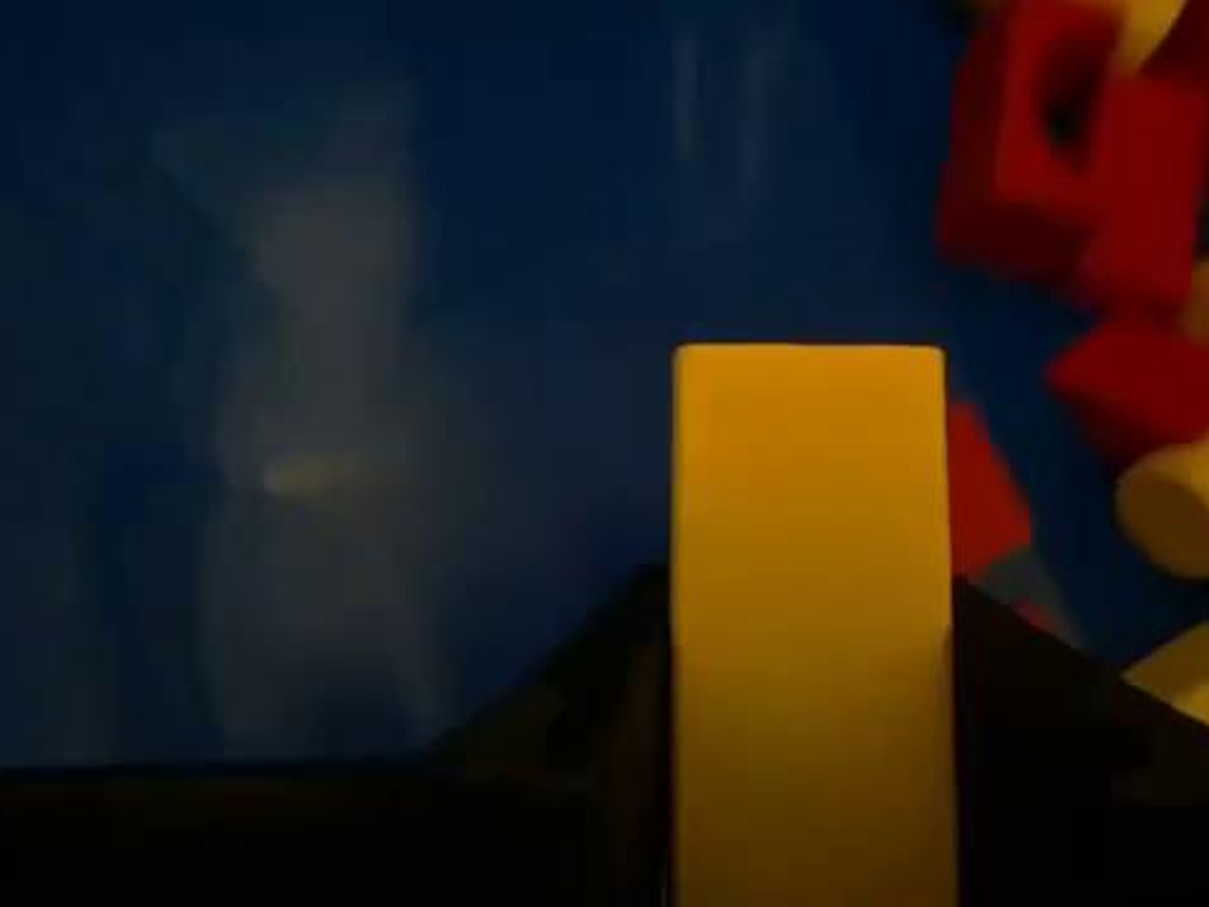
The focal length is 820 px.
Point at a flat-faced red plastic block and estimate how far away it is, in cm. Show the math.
Pixel: (1147, 386)
Edges: (1086, 433), (1197, 342)
Size in the image = sqrt((1197 - 1086)^2 + (433 - 342)^2) = 144 px
Real size: about 3.3 cm
Distance from the camera = focal length * real size / size in the image = 820 * 3.3 / 144 = 18.8 cm
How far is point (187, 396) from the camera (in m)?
0.16
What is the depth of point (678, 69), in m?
0.20
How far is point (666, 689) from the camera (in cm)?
8.5
